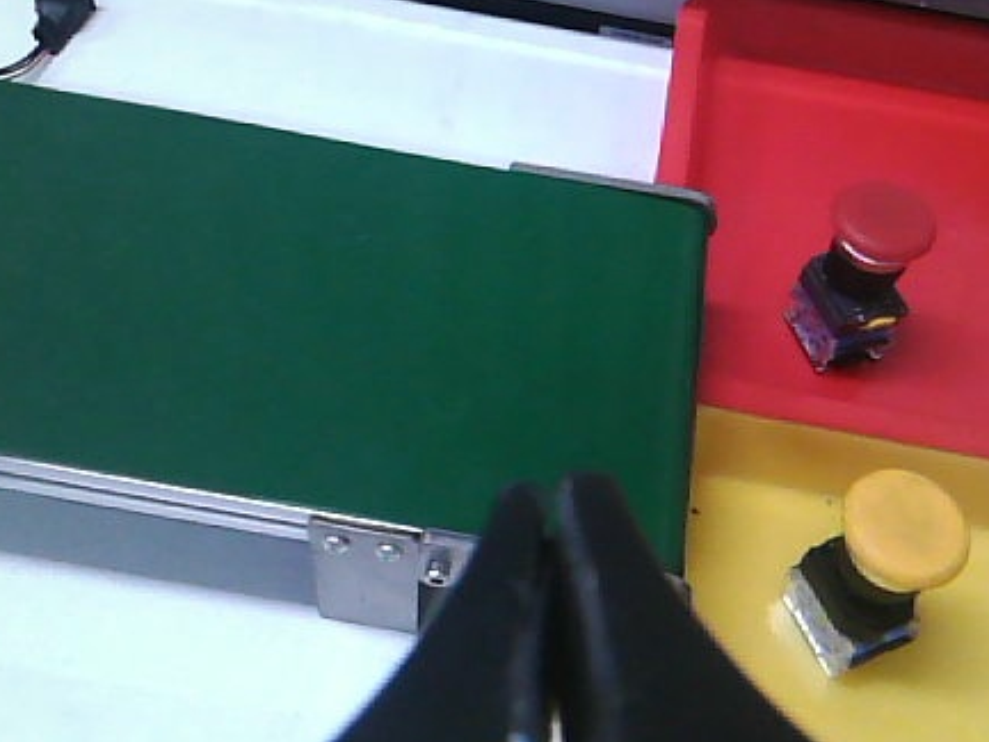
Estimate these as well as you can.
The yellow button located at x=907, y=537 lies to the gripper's right.
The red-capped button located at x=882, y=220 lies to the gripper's right.
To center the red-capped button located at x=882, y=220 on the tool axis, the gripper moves 12 centimetres to the right and 6 centimetres down.
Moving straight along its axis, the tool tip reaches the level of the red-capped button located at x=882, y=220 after 29 centimetres.
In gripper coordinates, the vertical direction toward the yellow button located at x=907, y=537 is down.
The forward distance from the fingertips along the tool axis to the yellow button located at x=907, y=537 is 19 centimetres.
